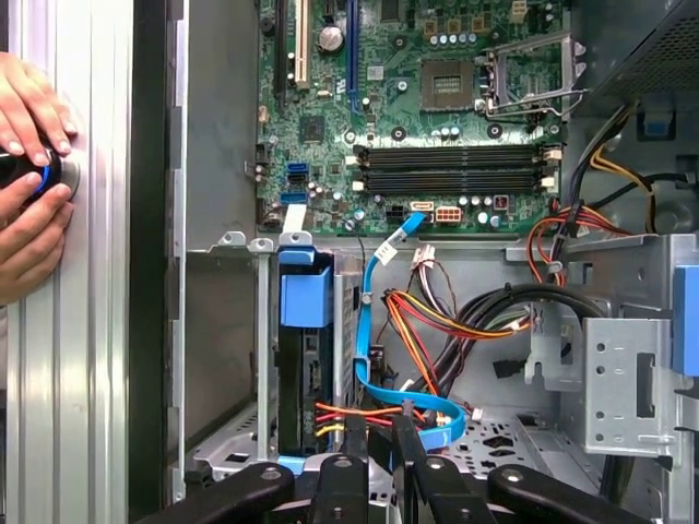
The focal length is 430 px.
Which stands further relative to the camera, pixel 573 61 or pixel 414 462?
pixel 573 61

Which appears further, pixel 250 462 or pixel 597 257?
pixel 597 257

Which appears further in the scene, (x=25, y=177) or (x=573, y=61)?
(x=25, y=177)

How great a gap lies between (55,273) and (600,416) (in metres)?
0.467

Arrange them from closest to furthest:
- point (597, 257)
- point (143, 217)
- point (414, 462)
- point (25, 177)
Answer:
point (414, 462), point (143, 217), point (597, 257), point (25, 177)

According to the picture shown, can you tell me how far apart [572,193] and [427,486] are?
0.282 metres

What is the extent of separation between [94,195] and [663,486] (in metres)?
0.475

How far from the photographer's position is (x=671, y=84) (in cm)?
27.6

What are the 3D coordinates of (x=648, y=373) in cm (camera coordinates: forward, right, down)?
(18.6, 13.0, 4.6)

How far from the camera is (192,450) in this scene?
9.31 inches

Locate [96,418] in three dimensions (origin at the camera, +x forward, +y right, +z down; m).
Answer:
(0.414, -0.245, 0.146)

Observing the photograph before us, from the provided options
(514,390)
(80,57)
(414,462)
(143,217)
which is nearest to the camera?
(414,462)

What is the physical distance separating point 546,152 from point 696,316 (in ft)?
0.575

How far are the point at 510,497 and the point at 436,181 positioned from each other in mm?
267

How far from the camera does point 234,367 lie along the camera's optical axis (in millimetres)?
329

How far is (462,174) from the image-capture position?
333 mm

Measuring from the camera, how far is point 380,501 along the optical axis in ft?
0.670

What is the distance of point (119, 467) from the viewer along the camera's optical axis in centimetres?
41.0

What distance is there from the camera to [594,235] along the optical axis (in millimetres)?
292

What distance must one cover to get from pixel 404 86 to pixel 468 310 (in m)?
0.183

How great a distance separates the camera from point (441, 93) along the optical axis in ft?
1.115

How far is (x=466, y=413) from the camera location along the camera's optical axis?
349 mm

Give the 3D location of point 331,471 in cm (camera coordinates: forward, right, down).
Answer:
(11.0, -0.5, 5.2)
